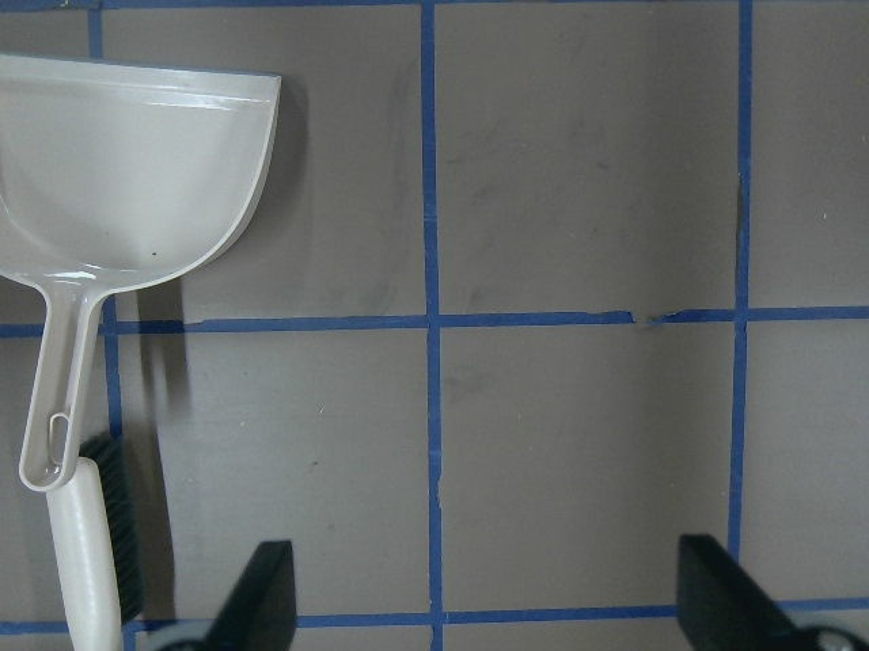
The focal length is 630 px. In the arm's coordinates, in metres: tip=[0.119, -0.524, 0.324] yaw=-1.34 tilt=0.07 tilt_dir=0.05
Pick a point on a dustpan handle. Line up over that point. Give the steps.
Dustpan handle: pixel (52, 434)
Where the gripper would land: (450, 389)
Gap right in the image ≈ -0.254 m
Gap up in the image ≈ -0.014 m
Image right, in the arm's axes = (cos(yaw), sin(yaw)) = (cos(-1.34), sin(-1.34)) = (0.229, -0.973)
Image up, in the arm's axes = (-sin(yaw), cos(yaw)) = (0.973, 0.229)
Move = gap right * image right + gap up * image up = -0.254 * (0.229, -0.973) + (-0.014) * (0.973, 0.229) = (-0.072, 0.244) m
Target = tip + move = (0.119, -0.524) + (-0.072, 0.244) = (0.047, -0.280) m
Length of the move = sqrt((-0.072)^2 + 0.244^2) = 0.254 m
Lined up before the move (within 0.02 m)? 0.254 >= 0.02, so no
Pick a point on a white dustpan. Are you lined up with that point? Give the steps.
White dustpan: pixel (133, 168)
Where the gripper would land: (450, 389)
Gap right in the image ≈ -0.232 m
Gap up in the image ≈ 0.168 m
Image right, in the arm's axes = (cos(yaw), sin(yaw)) = (cos(-1.34), sin(-1.34)) = (0.229, -0.973)
Image up, in the arm's axes = (-sin(yaw), cos(yaw)) = (0.973, 0.229)
Move = gap right * image right + gap up * image up = -0.232 * (0.229, -0.973) + 0.168 * (0.973, 0.229) = (0.110, 0.264) m
Target = tip + move = (0.119, -0.524) + (0.110, 0.264) = (0.229, -0.260) m
Length of the move = sqrt(0.110^2 + 0.264^2) = 0.286 m
Lined up (within 0.02 m)? 0.286 >= 0.02, so no
